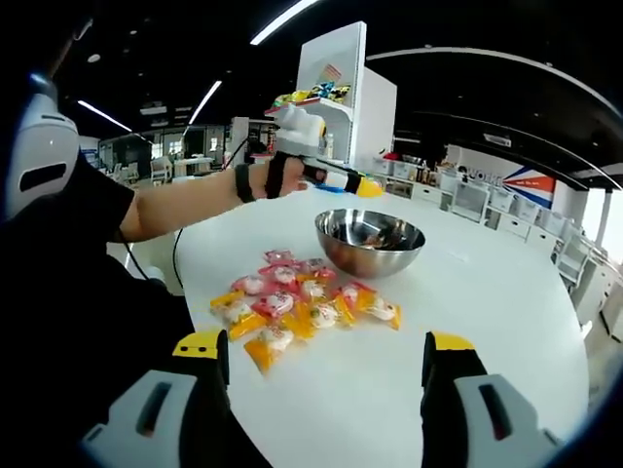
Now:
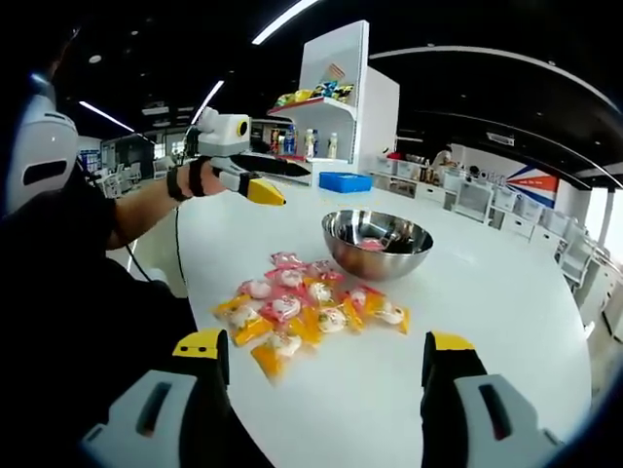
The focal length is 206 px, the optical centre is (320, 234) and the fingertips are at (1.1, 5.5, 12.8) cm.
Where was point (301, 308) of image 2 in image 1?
[294, 304]
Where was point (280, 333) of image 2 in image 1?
[273, 327]
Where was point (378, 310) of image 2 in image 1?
[369, 306]
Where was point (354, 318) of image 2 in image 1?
[346, 313]
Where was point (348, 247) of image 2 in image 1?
[342, 245]
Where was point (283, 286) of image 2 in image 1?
[277, 282]
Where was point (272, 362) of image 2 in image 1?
[264, 355]
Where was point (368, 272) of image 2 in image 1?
[360, 270]
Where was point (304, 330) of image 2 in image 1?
[296, 325]
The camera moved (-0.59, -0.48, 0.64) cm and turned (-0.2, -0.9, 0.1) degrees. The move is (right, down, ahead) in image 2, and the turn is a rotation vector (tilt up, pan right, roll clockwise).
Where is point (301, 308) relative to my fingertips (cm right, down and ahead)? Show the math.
In image 1: (294, 304)
Lens distortion: small
Without the rotation = (294, 304) rotated by (0.2, 0.9, -0.1) degrees = (297, 303)
Shift in y = 303 - 308 = -5 px, too small to triangulate
Estimated depth: about 25.9 cm
Right of the camera: about -2.6 cm
Down from the camera: about 9.8 cm
Offset = (right, down, depth) - fingertips = (-2.6, 9.8, 25.9) - (1.1, 5.5, 12.8) = (-3.7, 4.3, 13.1) cm
Is that point where the fingertips would close? no
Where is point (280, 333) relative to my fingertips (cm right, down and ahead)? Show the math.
In image 1: (273, 327)
Lens distortion: small
Without the rotation = (273, 327) rotated by (0.2, 0.9, -0.1) degrees = (277, 326)
Shift in y = 326 - 333 = -7 px, too small to triangulate
Estimated depth: about 21.3 cm
Right of the camera: about -4.6 cm
Down from the camera: about 11.4 cm
Offset = (right, down, depth) - fingertips = (-4.6, 11.4, 21.3) - (1.1, 5.5, 12.8) = (-5.7, 5.9, 8.5) cm
Is that point where the fingertips would close? no
